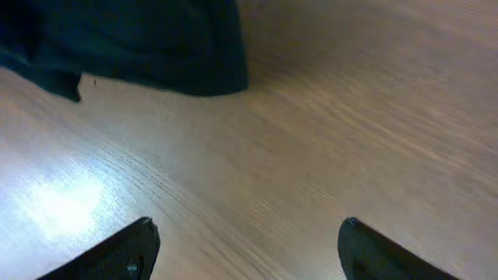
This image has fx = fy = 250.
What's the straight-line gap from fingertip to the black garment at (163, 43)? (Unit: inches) 9
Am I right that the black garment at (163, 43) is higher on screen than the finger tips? yes
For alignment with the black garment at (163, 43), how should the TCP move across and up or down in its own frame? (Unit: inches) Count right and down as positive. (-3, -2)
